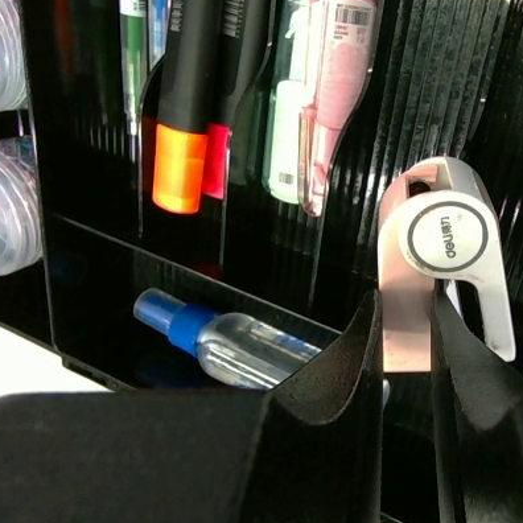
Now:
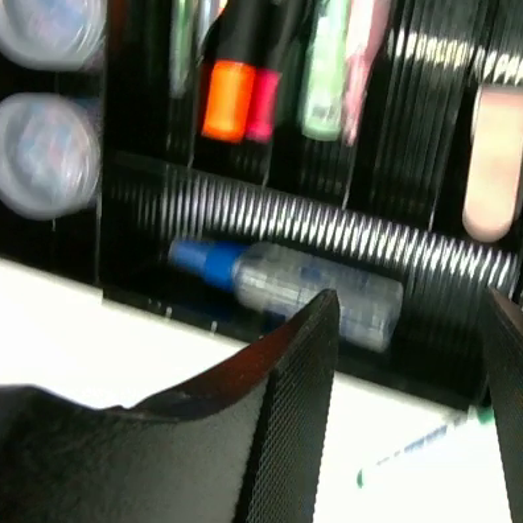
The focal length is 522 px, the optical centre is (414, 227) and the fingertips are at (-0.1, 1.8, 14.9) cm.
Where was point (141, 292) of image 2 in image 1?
[100, 367]
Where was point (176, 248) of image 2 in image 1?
[140, 307]
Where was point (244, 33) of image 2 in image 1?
[188, 83]
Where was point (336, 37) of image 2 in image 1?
[298, 87]
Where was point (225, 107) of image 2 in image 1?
[170, 175]
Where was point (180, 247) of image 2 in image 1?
[143, 307]
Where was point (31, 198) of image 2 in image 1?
out of view
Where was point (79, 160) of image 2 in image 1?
[24, 217]
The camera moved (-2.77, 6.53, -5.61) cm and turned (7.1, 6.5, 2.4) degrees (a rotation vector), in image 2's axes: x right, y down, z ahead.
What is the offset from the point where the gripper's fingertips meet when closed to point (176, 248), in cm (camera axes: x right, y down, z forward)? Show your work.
Match in image 1: (140, 307)
Lens distortion: small
With the camera's turn undone = (140, 307) rotated by (-7.1, -6.5, -2.4) degrees = (55, 397)
Disparity in y = 397 - 248 = 149 px
Pixels from centre = 397 - 227 = 170 px
Depth = (focal length * move down - pixels from centre * move ahead) / disparity = (522 * 6.53 - 170 * (-5.61)) / 149 = (3408.66 - (-953.7)) / 149 = 4362.36 / 149 = 29.3 cm
Right of the camera = (x - centre x) * depth / focal length = (176 - 414) * 29.3 / 522 = -13.4 cm
Down from the camera = (y - centre y) * depth / focal length = (248 - 227) * 29.3 / 522 = 1.2 cm
From the fingertips = (right, down, depth) - fingertips = (-13.4, 1.2, 29.3) - (-0.1, 1.8, 14.9) = (-13.3, -0.6, 14.4) cm
Would closing now pinch that exact spot? no
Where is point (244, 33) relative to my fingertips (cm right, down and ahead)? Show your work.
Match in image 1: (188, 83)
Lens distortion: small
With the camera's turn undone = (188, 83) rotated by (-7.1, -6.5, -2.4) degrees = (116, 155)
Disparity in x = 116 - 244 = -128 px
Pixels from centre = 116 - 414 = -298 px
Depth = (focal length * move right - pixels from centre * move ahead) / disparity = (522 * (-2.77) - (-298) * (-5.61)) / (-128) = (-1445.94 - 1671.78) / (-128) = -3117.72 / (-128) = 24.4 cm
Right of the camera = (x - centre x) * depth / focal length = (244 - 414) * 24.4 / 522 = -7.9 cm
Down from the camera = (y - centre y) * depth / focal length = (33 - 227) * 24.4 / 522 = -9.1 cm
From the fingertips = (right, down, depth) - fingertips = (-7.9, -9.1, 24.4) - (-0.1, 1.8, 14.9) = (-7.8, -10.9, 9.5) cm
Would closing now pinch that exact spot? no
